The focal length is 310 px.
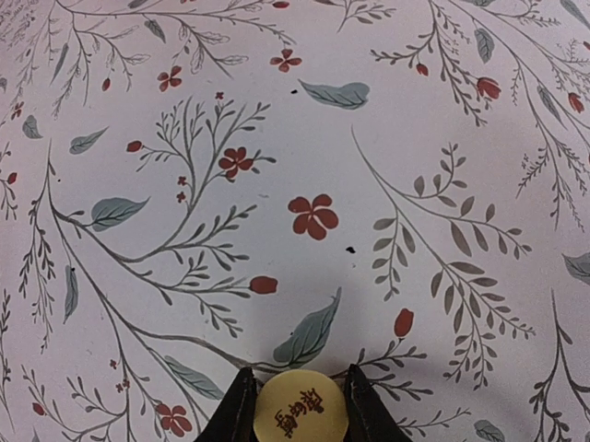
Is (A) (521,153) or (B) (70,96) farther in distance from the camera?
(B) (70,96)

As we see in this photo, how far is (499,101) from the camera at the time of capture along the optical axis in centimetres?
10.7

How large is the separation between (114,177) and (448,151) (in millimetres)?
137

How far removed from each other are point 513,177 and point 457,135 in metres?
0.028

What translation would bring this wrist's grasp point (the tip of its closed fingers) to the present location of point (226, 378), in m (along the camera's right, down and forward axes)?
(-0.026, 0.004, 0.007)

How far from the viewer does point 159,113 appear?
12.5 centimetres

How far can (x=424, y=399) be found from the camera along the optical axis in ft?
0.296

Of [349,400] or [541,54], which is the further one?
[541,54]

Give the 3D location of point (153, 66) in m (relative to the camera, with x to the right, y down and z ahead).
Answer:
(-0.070, -0.075, 0.132)

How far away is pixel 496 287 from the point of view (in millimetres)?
94

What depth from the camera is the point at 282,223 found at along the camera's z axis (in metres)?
0.108

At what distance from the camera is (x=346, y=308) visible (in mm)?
100

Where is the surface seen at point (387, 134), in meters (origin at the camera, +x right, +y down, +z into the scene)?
(0.034, -0.031, 0.110)

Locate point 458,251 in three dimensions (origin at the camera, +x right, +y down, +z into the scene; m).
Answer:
(0.056, 0.011, 0.099)

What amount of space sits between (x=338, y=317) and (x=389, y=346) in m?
0.020

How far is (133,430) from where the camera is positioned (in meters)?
0.099

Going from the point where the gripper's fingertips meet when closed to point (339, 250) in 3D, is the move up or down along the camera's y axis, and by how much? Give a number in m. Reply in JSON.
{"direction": "up", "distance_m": 0.042}

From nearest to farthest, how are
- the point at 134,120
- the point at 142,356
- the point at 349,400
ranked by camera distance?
the point at 349,400 < the point at 142,356 < the point at 134,120

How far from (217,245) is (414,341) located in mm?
76

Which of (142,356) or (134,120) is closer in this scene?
(142,356)

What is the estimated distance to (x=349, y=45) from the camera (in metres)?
0.120

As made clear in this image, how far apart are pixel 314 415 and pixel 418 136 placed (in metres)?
0.101

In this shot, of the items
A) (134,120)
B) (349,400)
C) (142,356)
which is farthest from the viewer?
(134,120)

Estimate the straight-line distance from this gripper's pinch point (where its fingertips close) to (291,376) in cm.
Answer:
1.0

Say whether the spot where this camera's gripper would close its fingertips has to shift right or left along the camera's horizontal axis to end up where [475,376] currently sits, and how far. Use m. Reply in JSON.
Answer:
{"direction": "right", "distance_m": 0.062}

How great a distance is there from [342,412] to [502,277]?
72 millimetres

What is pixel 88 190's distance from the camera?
123mm
